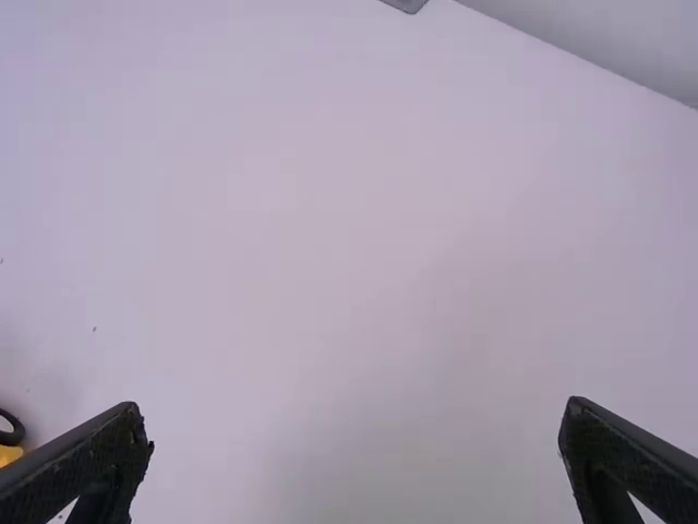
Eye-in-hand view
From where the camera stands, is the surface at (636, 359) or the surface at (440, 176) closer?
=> The surface at (636, 359)
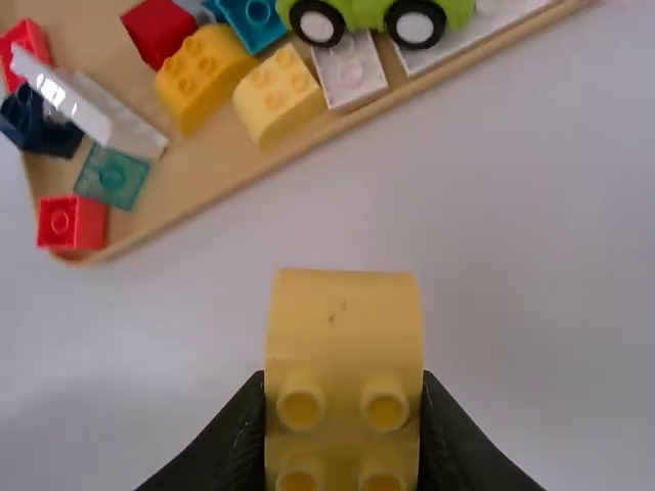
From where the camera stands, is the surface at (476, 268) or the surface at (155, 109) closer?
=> The surface at (476, 268)
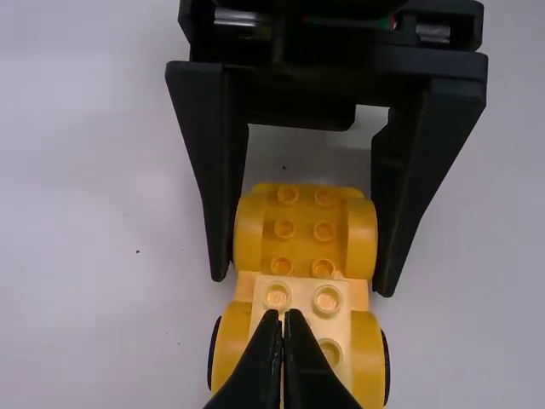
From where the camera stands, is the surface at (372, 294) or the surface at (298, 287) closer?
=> The surface at (298, 287)
